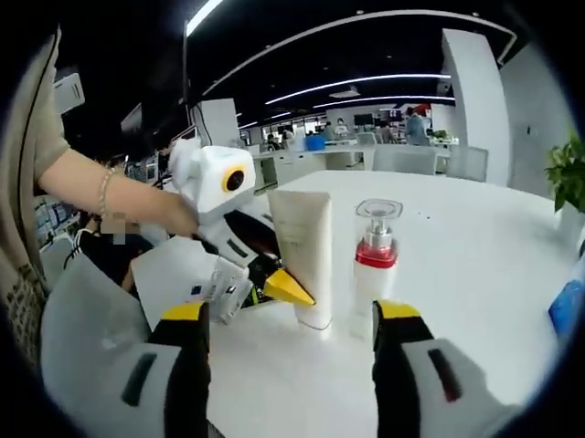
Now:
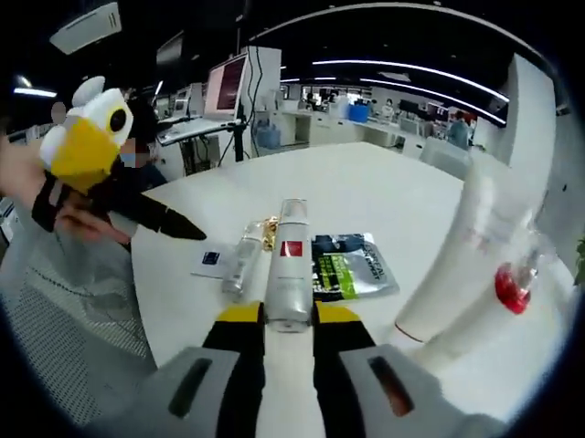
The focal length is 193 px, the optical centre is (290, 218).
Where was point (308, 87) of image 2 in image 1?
[267, 127]
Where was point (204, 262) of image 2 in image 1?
[192, 293]
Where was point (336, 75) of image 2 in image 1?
[290, 109]
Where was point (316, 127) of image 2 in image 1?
[280, 166]
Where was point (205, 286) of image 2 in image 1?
hidden
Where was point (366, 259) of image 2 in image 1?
hidden
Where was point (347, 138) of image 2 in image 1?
[311, 168]
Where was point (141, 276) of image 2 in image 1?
[150, 312]
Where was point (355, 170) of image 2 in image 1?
hidden
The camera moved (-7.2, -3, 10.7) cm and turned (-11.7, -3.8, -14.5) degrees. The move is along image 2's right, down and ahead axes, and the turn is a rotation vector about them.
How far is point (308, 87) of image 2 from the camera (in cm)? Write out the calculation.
Match in image 1: (267, 127)
Lens distortion: too large to triangulate
Depth ≈ 462.6 cm
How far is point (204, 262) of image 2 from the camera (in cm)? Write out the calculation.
Match in image 1: (192, 293)
Lens distortion: too large to triangulate
Depth ≈ 24.0 cm
